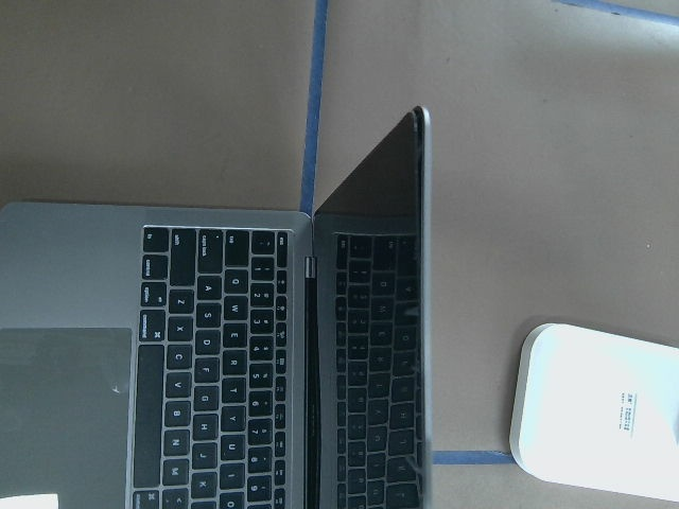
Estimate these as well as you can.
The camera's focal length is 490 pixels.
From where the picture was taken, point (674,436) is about 39.6 centimeters away.
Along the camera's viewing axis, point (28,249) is 33.7 centimeters out.
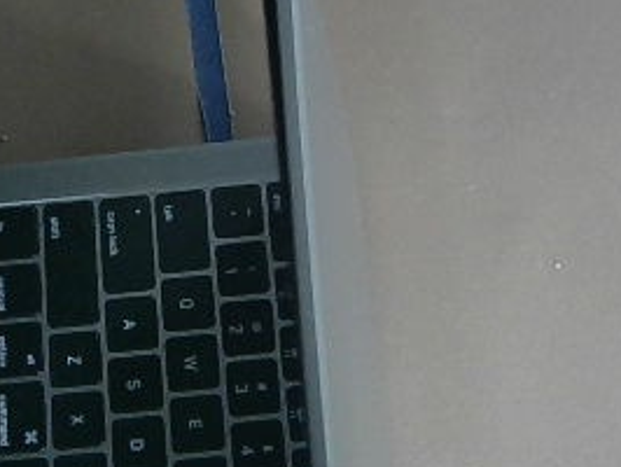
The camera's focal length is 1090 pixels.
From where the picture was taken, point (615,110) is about 37.2 centimeters away.
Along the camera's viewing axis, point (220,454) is 34.7 centimeters out.
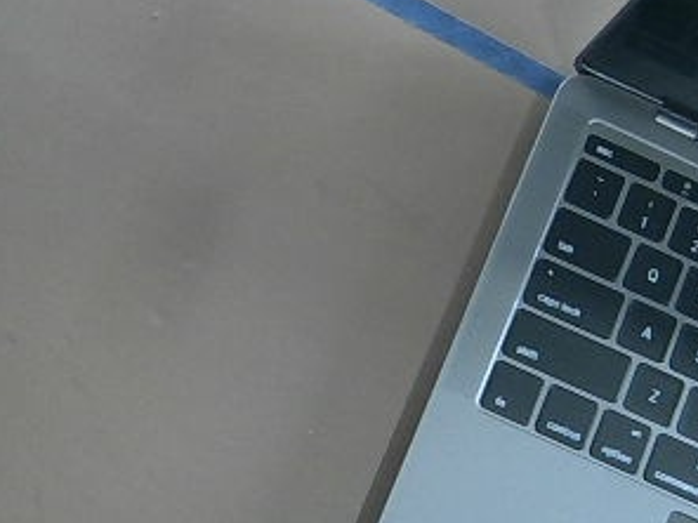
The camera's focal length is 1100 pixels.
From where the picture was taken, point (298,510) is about 34.3 centimeters away.
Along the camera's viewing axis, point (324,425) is 35.0 centimeters out.
